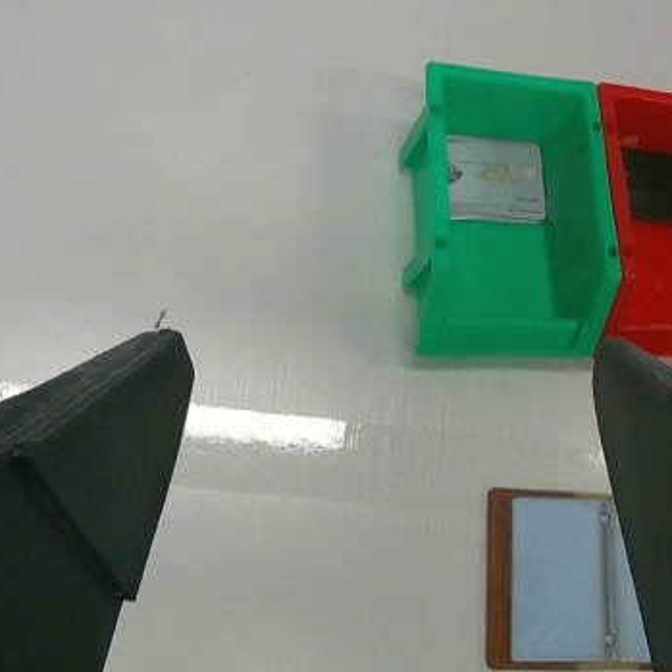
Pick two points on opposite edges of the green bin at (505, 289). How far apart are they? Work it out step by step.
True size ≈ 18.3 cm
Edge pixels: (508, 74), (513, 355)
Size in pixels = √((513 - 508)² + (355 - 74)²) = 281 px
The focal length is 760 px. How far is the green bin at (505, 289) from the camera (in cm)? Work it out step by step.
Distance from the camera = focal length × true size / size in pixels = 760 × 18.3 / 281 = 49.5 cm
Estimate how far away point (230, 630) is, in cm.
41.5
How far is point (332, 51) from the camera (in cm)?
55.5
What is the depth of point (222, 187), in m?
0.50
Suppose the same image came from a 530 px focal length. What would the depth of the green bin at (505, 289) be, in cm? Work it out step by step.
Distance from the camera = focal length × true size / size in pixels = 530 × 18.3 / 281 = 34.5 cm
